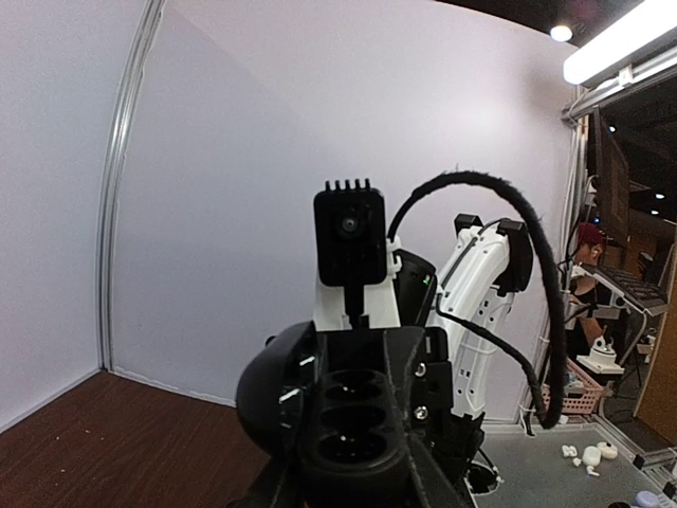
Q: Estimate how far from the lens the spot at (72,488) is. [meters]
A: About 0.327 metres from the camera.
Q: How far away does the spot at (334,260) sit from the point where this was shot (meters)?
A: The camera is 0.178 metres from the spot at (334,260).
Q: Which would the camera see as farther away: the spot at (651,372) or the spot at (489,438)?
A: That's the spot at (651,372).
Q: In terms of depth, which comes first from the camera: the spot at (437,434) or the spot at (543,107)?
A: The spot at (437,434) is nearer.
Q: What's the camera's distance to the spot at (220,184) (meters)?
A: Close to 0.695 metres.
